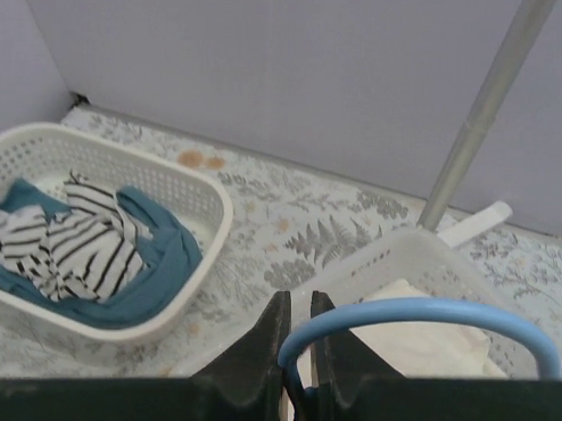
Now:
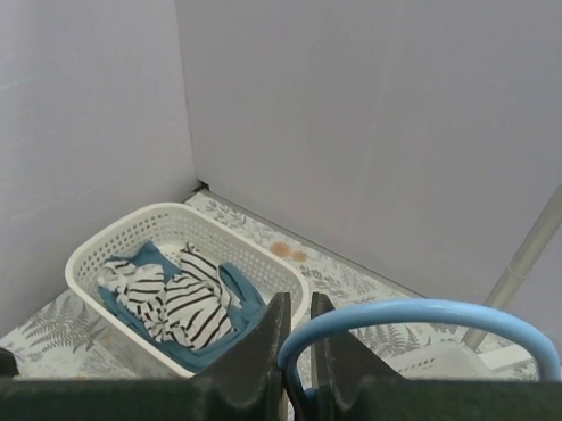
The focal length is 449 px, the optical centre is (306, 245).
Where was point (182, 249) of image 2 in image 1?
[67, 181]
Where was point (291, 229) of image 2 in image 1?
[200, 132]
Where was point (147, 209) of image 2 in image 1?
[4, 138]
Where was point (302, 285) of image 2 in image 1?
[221, 196]
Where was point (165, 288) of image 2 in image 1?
[47, 233]
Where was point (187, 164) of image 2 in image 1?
[51, 74]
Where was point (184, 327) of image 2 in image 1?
[80, 276]
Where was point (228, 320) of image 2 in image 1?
[137, 256]
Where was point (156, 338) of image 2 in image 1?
[51, 297]
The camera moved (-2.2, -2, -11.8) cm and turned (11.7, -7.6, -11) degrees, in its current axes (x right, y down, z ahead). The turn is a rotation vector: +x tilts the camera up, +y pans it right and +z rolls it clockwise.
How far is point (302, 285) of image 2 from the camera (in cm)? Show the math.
Match in image 1: (221, 196)
Lens distortion: small
Corrected for the turn = (221, 196) rotated by (-11.7, 7.6, 11) degrees = (284, 278)
Disparity in x = 284 - 302 = -18 px
Pixels from centre = 284 - 306 = -22 px
Depth = (focal length · move right - pixels from centre · move ahead) / disparity = (449 · (-2.2) - (-22) · (-11.8)) / (-18) = (-987.8 - 259.6) / (-18) = -1247.4 / (-18) = 69.3 cm
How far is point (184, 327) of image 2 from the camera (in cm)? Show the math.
Match in image 1: (80, 276)
Lens distortion: small
Corrected for the turn = (80, 276) rotated by (-11.7, 7.6, 11) degrees = (135, 328)
Disparity in x = 135 - 184 = -49 px
Pixels from centre = 135 - 306 = -171 px
Depth = (focal length · move right - pixels from centre · move ahead) / disparity = (449 · (-2.2) - (-171) · (-11.8)) / (-49) = (-987.8 - 2017.8) / (-49) = -3005.6 / (-49) = 61.3 cm
